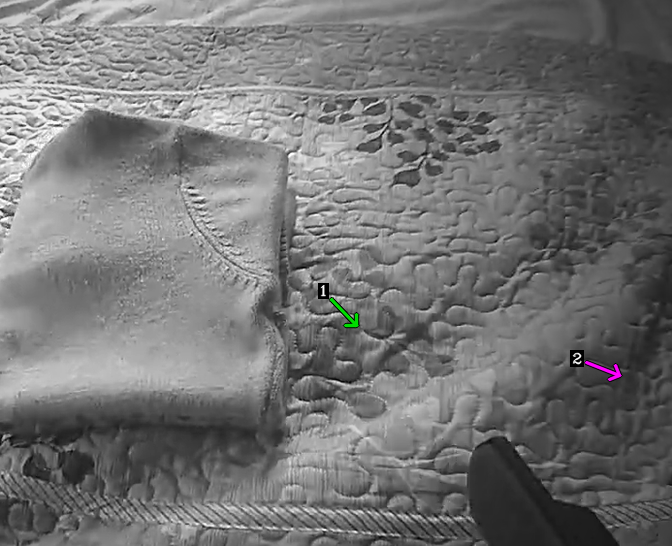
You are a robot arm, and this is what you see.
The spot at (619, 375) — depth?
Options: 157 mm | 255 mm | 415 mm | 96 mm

415 mm

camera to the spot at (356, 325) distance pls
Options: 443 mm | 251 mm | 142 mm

443 mm

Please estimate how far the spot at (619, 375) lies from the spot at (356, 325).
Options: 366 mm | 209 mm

209 mm

